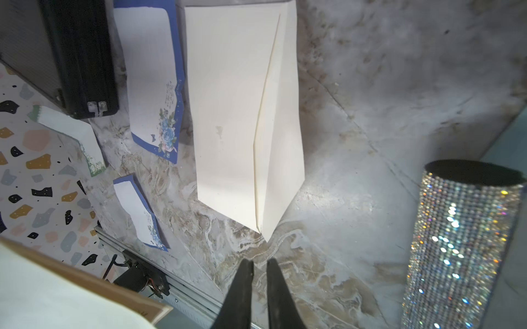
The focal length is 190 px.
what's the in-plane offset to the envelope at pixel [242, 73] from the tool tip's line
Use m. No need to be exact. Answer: Left by 0.02 m, up by 0.08 m
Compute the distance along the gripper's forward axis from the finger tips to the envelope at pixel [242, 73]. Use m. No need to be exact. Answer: 0.13 m
